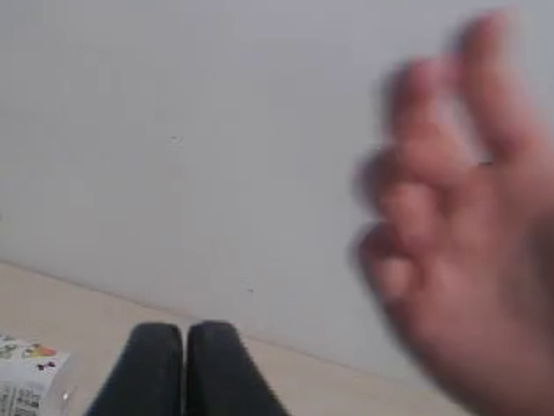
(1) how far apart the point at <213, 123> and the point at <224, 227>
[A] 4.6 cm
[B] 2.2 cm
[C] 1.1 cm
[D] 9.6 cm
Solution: [D] 9.6 cm
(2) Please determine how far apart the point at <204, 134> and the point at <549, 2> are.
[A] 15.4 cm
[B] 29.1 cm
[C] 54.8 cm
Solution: [B] 29.1 cm
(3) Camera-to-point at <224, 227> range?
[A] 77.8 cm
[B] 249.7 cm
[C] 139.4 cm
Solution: [A] 77.8 cm
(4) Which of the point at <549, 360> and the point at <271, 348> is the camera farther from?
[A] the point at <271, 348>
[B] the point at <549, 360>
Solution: [A] the point at <271, 348>
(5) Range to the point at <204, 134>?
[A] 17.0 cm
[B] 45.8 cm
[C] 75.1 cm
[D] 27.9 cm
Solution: [C] 75.1 cm
